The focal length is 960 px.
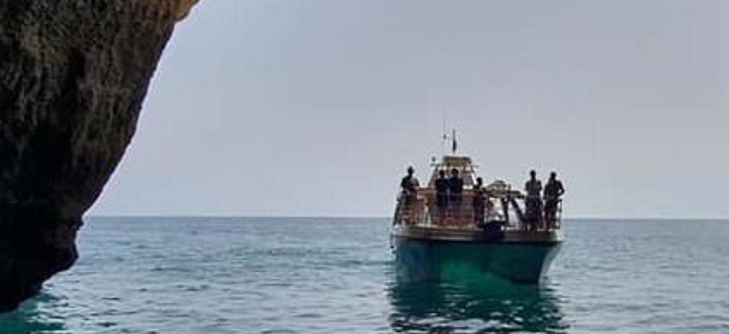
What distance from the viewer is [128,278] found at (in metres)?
29.5

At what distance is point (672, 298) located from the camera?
65.0 ft

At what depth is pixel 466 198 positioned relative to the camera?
75.7ft

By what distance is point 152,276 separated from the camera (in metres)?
30.1

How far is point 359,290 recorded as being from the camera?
75.5 feet

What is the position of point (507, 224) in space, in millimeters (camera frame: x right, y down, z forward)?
(3309, 1331, 21880)

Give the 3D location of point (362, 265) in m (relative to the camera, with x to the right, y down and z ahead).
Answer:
(0.00, 3.45, 33.65)

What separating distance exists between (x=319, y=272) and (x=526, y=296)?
1115cm

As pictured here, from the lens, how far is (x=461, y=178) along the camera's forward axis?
82.6 feet

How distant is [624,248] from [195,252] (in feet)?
73.5

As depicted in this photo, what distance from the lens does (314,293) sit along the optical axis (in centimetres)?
2221

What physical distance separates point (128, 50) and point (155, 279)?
1822cm

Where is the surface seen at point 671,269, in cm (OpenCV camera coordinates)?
(1023, 343, 3120)

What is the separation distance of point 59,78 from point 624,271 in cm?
2378

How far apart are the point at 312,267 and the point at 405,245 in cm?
1103

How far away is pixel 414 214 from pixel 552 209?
3757 millimetres

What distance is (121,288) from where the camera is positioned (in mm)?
25503

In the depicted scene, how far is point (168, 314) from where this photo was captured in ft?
58.9
